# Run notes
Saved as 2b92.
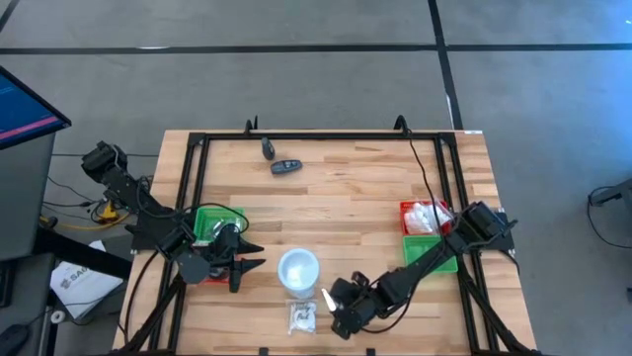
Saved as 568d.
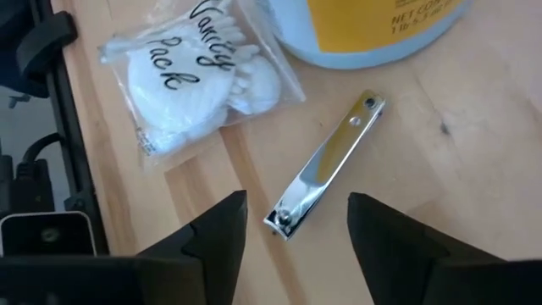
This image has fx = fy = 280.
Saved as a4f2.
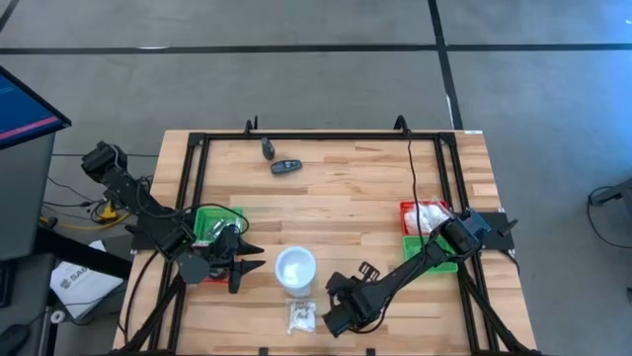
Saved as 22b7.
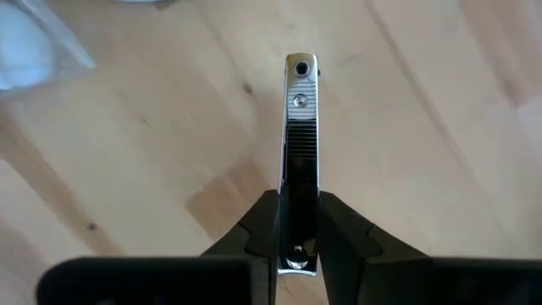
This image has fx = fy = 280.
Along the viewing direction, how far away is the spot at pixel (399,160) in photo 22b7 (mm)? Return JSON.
{"value_mm": 147}
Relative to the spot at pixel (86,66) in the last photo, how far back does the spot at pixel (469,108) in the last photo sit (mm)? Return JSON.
{"value_mm": 35}
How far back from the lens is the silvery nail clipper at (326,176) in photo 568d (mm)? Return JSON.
{"value_mm": 129}
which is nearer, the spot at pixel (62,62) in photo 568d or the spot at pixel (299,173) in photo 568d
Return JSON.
{"value": "spot at pixel (299,173) in photo 568d"}
